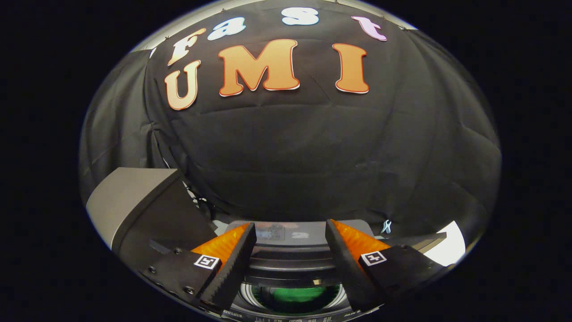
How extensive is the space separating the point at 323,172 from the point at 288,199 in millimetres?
302

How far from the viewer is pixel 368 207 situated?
2.925ft

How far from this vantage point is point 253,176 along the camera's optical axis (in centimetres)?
83.0

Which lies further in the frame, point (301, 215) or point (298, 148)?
point (301, 215)

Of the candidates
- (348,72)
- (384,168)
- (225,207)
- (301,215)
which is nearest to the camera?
(348,72)

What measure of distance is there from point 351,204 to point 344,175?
0.926 feet

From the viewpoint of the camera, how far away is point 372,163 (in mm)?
707

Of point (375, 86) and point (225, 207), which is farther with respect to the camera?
point (225, 207)

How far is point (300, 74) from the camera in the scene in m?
0.503

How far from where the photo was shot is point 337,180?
2.542ft

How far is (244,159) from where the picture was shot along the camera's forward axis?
0.773m

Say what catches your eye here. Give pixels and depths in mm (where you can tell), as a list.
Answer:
- black cloth wall (313, 156): 706 mm
- washing machine (290, 264)
- small pale clip (386, 226): 903 mm

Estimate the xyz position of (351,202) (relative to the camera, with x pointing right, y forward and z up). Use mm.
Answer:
(403, 866, -265)

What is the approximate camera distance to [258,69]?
1.642 ft

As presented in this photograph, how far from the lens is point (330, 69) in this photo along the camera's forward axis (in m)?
0.480

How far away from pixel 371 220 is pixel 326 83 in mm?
1120

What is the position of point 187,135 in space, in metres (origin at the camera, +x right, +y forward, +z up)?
(-0.640, 0.743, 0.231)

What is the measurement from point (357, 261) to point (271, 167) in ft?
2.361
